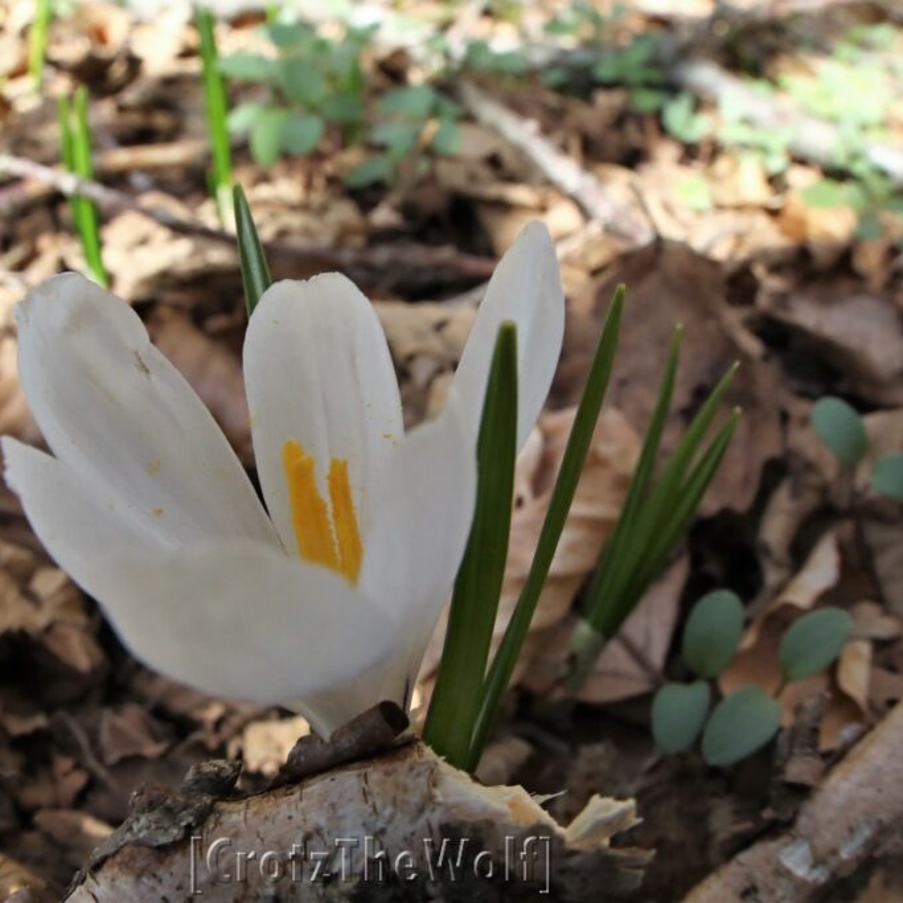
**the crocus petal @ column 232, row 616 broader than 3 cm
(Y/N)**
N

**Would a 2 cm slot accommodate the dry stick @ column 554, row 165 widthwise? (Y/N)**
Y

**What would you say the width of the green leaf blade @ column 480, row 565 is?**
0.4 cm

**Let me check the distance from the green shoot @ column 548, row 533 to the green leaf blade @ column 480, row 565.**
1.4 cm

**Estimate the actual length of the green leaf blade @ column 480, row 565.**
4.7 cm

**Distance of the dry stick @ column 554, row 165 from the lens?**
37.6 cm

